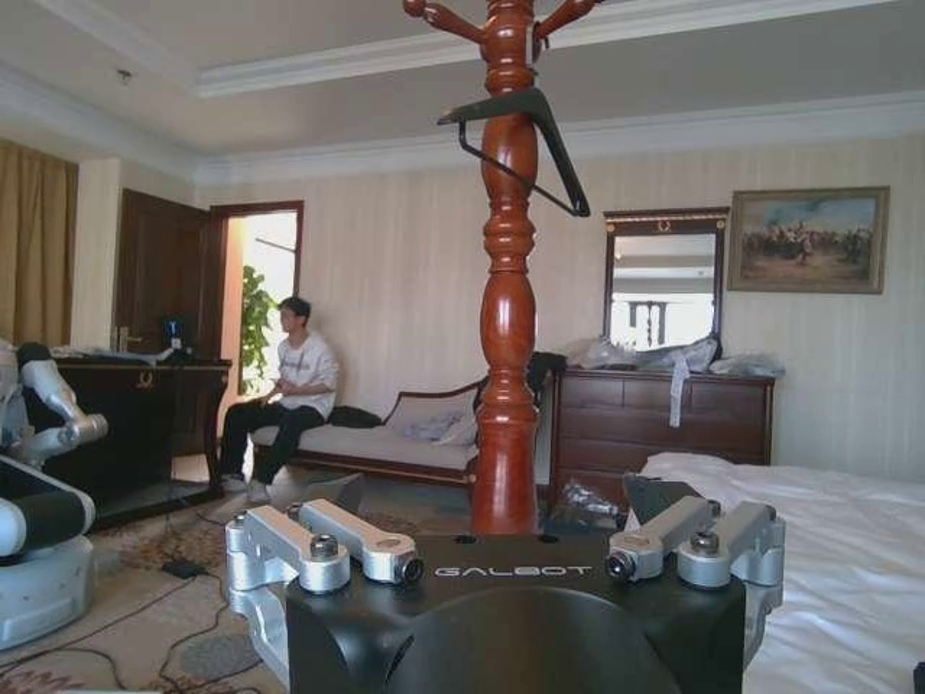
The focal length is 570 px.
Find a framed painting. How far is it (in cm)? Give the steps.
Location: (795, 239)
Edge pixels: (808, 190), (808, 291)
Size in the image = 291 - 190 = 101 px
Actual size ~ 60.4 cm
Depth = focal length * actual size / size in the image = 570 * 60.4 / 101 = 340.9 cm
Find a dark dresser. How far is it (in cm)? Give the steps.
Location: (609, 412)
Edge pixels: (553, 437), (770, 445)
Size in the image = sqrt((770 - 553)**2 + (445 - 437)**2) = 217 px
Actual size ~ 114.1 cm
Depth = focal length * actual size / size in the image = 570 * 114.1 / 217 = 299.7 cm
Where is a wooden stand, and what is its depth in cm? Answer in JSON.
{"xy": [506, 490], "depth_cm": 78.1}
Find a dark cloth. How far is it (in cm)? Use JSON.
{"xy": [246, 418], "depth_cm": 349.4}
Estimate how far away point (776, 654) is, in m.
0.563
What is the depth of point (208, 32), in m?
3.083
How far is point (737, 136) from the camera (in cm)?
350.3
